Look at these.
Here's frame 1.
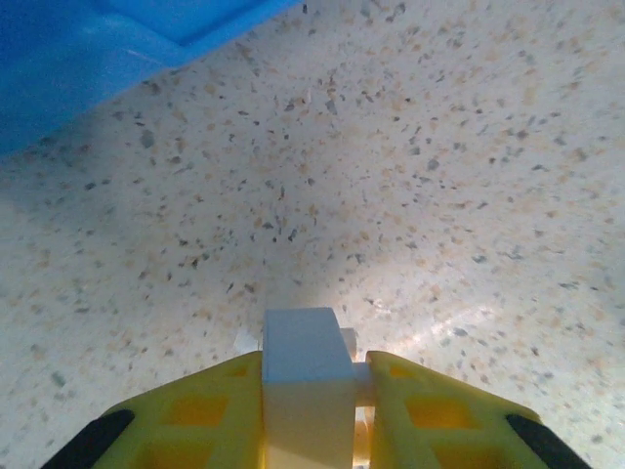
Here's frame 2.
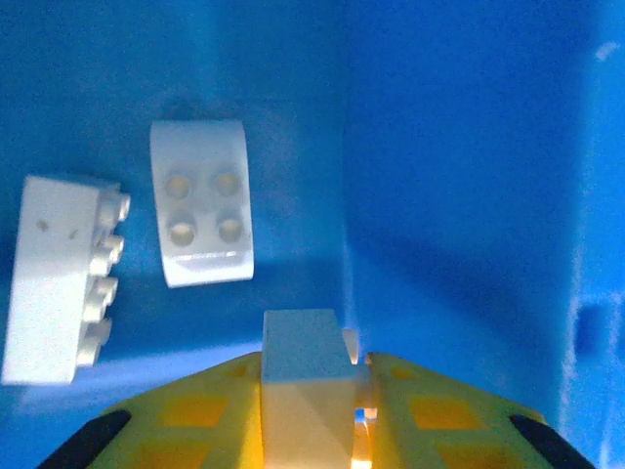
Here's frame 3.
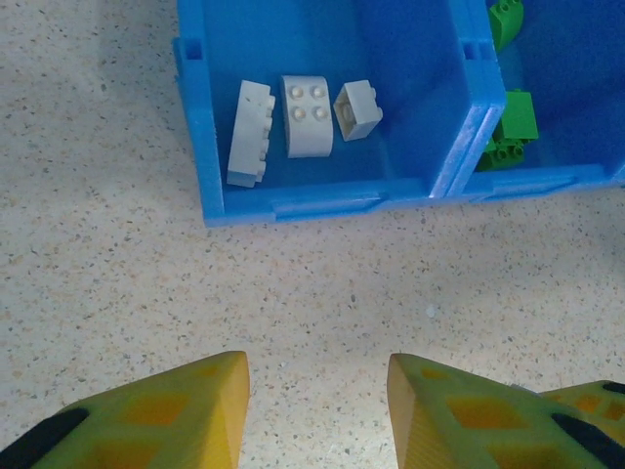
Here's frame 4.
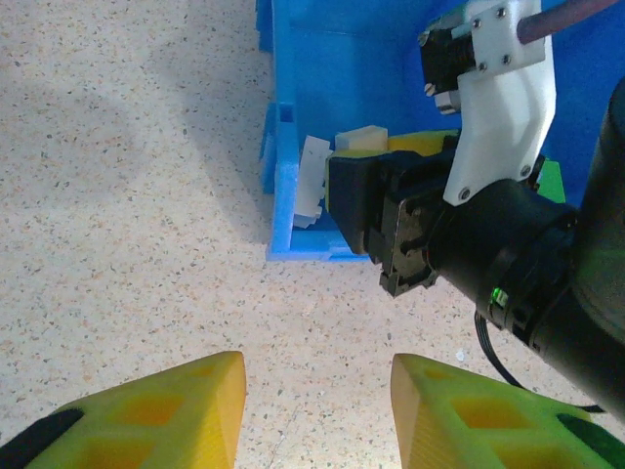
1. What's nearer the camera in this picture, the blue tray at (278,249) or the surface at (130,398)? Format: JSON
{"value": "surface at (130,398)"}
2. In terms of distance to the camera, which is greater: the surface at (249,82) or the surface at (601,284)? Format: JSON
{"value": "surface at (249,82)"}
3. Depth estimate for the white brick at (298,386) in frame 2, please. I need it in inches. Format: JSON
{"value_in": 2.9}
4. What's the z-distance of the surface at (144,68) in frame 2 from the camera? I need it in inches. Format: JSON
{"value_in": 5.4}
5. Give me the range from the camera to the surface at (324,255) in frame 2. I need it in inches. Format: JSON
{"value_in": 6.6}
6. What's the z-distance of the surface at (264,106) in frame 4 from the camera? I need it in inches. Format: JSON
{"value_in": 13.0}
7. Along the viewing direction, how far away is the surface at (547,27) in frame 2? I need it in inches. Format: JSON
{"value_in": 2.6}
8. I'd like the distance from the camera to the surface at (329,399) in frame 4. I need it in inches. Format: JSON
{"value_in": 11.1}
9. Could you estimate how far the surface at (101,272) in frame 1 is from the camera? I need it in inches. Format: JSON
{"value_in": 4.6}
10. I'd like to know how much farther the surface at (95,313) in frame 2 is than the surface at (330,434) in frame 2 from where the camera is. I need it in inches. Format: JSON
{"value_in": 1.7}
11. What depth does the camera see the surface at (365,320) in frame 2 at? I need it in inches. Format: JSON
{"value_in": 6.2}
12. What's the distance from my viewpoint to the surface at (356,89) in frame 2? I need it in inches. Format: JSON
{"value_in": 5.8}
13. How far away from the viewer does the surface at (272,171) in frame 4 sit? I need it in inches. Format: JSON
{"value_in": 9.9}
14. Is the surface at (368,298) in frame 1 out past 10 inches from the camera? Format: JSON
{"value": false}
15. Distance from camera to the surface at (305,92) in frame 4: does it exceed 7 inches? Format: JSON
{"value": true}
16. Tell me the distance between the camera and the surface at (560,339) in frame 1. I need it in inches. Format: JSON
{"value_in": 5.2}
